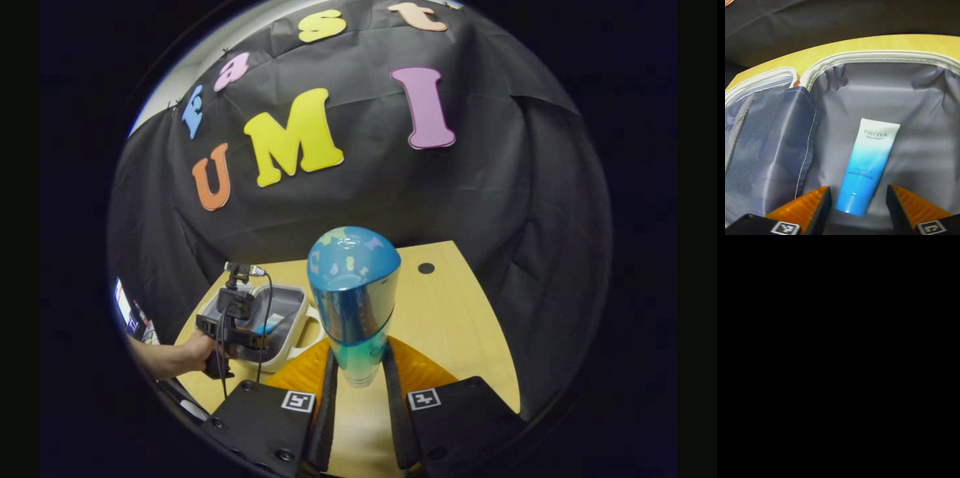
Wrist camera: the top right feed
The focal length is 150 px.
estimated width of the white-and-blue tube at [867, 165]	3.7 cm
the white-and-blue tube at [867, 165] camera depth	14.5 cm
